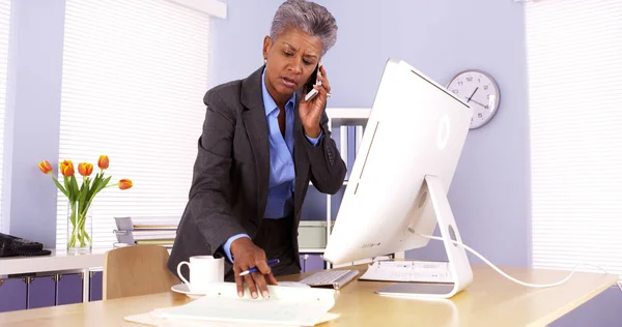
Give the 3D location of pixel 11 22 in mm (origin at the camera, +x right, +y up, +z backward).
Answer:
(-1567, 741, -3125)

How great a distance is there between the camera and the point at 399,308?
117cm

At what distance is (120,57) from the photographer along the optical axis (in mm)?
3713

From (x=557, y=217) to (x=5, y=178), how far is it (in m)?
3.12

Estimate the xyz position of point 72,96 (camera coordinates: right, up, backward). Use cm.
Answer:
(-137, 38, -343)

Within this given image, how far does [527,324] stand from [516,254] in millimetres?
2840

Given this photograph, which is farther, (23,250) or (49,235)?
(49,235)

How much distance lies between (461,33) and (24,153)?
2.75m

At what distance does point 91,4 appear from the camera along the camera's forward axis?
11.7 ft

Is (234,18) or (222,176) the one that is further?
(234,18)

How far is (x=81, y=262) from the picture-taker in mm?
2826

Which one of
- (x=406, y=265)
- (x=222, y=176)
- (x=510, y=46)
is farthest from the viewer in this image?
(x=510, y=46)

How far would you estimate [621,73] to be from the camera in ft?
11.4

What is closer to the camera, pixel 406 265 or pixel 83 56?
pixel 406 265

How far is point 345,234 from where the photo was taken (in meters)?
1.22

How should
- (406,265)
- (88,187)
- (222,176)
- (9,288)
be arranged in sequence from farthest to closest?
(88,187) → (9,288) → (406,265) → (222,176)

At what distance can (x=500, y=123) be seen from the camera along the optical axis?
12.4 feet

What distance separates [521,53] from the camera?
3.75 metres

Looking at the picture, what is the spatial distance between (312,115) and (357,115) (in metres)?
2.20

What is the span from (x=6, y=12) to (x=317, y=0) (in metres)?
2.18

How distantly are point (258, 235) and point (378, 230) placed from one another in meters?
0.52

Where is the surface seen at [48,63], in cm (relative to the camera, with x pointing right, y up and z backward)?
(-142, 54, -322)

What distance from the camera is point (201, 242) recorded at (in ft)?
5.26
